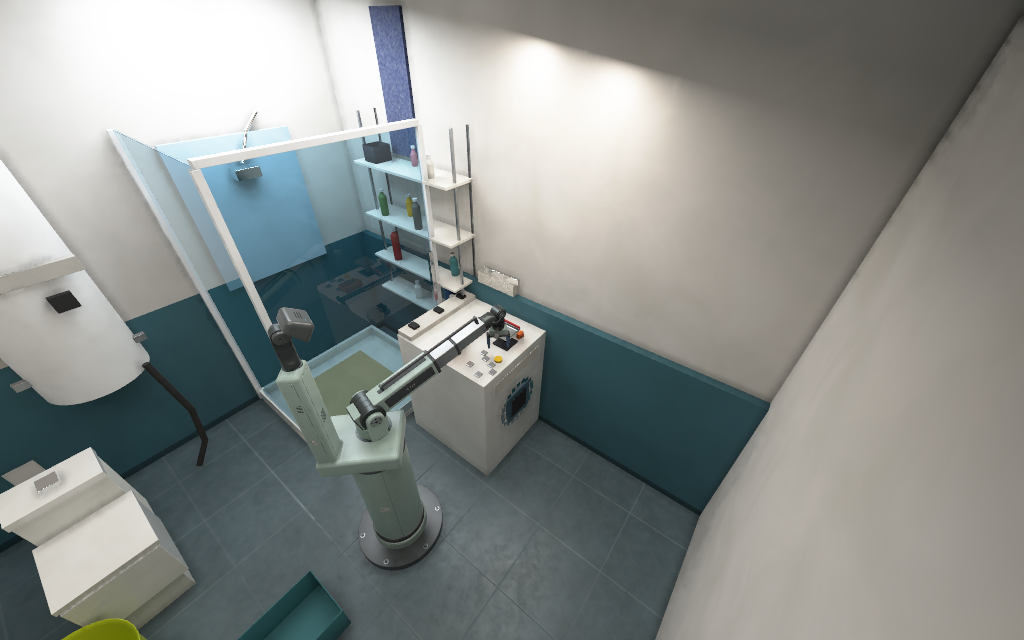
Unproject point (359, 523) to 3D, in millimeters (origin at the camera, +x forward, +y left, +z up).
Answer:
(2275, 911, -1216)

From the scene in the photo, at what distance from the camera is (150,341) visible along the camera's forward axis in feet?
7.55

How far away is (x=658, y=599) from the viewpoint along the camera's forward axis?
6.541 feet

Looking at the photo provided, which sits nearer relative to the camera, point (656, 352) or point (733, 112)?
point (733, 112)

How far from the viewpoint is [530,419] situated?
277.9 centimetres

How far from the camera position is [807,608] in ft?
2.03

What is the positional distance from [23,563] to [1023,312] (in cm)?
389.5

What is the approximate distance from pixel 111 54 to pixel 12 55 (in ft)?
1.04

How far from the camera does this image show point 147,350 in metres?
2.31

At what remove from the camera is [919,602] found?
1.329 feet

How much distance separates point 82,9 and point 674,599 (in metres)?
3.81

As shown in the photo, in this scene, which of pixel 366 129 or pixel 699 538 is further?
pixel 699 538

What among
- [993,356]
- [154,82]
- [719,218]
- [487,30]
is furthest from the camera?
[154,82]

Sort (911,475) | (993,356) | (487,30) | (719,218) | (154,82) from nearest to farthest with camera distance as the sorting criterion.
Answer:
1. (993,356)
2. (911,475)
3. (719,218)
4. (487,30)
5. (154,82)

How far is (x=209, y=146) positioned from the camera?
2.15 meters

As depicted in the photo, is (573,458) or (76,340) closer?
(76,340)

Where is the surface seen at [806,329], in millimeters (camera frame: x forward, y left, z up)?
(1528, -1182, -38)

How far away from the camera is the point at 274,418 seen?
2871mm

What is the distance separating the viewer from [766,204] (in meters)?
1.41

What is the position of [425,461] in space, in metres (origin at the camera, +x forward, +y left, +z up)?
(2.607, 0.592, -0.969)

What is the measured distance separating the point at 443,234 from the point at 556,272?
0.78 meters

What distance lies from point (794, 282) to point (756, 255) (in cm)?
17.0

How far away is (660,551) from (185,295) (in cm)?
323.5
